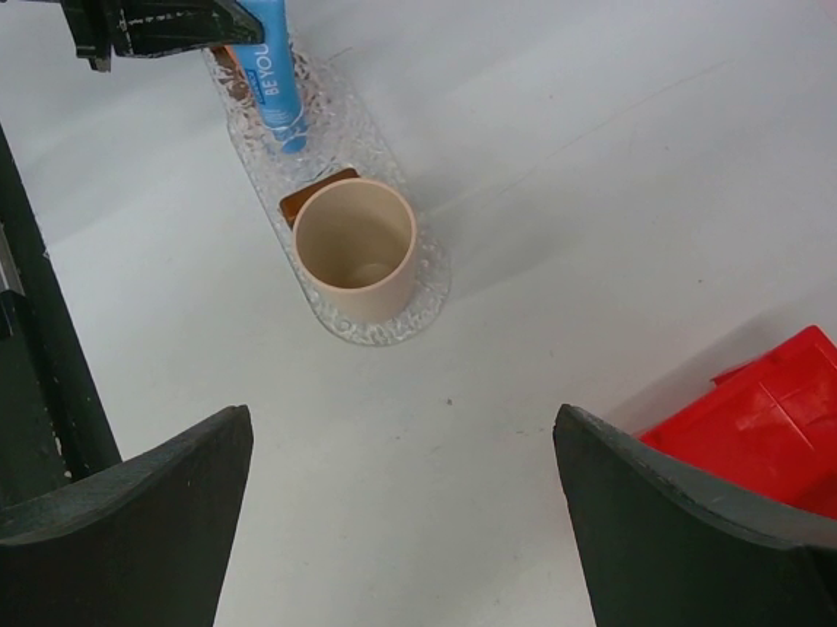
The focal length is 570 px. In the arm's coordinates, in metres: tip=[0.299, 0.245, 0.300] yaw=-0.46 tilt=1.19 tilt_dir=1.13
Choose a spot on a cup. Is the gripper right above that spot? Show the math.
Cup: pixel (356, 232)
Spot straight below the gripper: (429, 491)
Error right in the picture: about -0.047 m
Error up in the picture: about 0.179 m
Picture right, in the arm's axes = (cos(yaw), sin(yaw)) = (cos(-0.46), sin(-0.46)) = (0.896, -0.444)
Picture up, in the arm's axes = (-sin(yaw), cos(yaw)) = (0.444, 0.896)
Move = error right * picture right + error up * picture up = -0.047 * (0.896, -0.444) + 0.179 * (0.444, 0.896) = (0.037, 0.181) m
New position = tip + move = (0.299, 0.245) + (0.037, 0.181) = (0.336, 0.426) m
Distance to move = sqrt(0.037^2 + 0.181^2) = 0.185 m
Lined up (within 0.02 m)? 0.185 >= 0.02, so no
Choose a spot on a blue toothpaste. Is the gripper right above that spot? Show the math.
Blue toothpaste: pixel (269, 69)
Spot straight below the gripper: (429, 491)
Error right in the picture: about -0.099 m
Error up in the picture: about 0.268 m
Picture right, in the arm's axes = (cos(yaw), sin(yaw)) = (cos(-0.46), sin(-0.46)) = (0.896, -0.444)
Picture up, in the arm's axes = (-sin(yaw), cos(yaw)) = (0.444, 0.896)
Move = error right * picture right + error up * picture up = -0.099 * (0.896, -0.444) + 0.268 * (0.444, 0.896) = (0.030, 0.284) m
New position = tip + move = (0.299, 0.245) + (0.030, 0.284) = (0.329, 0.529) m
Distance to move = sqrt(0.030^2 + 0.284^2) = 0.286 m
Lined up (within 0.02 m)? 0.286 >= 0.02, so no
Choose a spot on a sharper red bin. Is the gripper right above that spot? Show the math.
Sharper red bin: pixel (780, 429)
Spot straight below the gripper: (429, 491)
Error right in the picture: about 0.254 m
Error up in the picture: about 0.040 m
Picture right, in the arm's axes = (cos(yaw), sin(yaw)) = (cos(-0.46), sin(-0.46)) = (0.896, -0.444)
Picture up, in the arm's axes = (-sin(yaw), cos(yaw)) = (0.444, 0.896)
Move = error right * picture right + error up * picture up = 0.254 * (0.896, -0.444) + 0.040 * (0.444, 0.896) = (0.245, -0.077) m
New position = tip + move = (0.299, 0.245) + (0.245, -0.077) = (0.544, 0.168) m
Distance to move = sqrt(0.245^2 + (-0.077)^2) = 0.257 m
Lined up (within 0.02 m)? 0.257 >= 0.02, so no
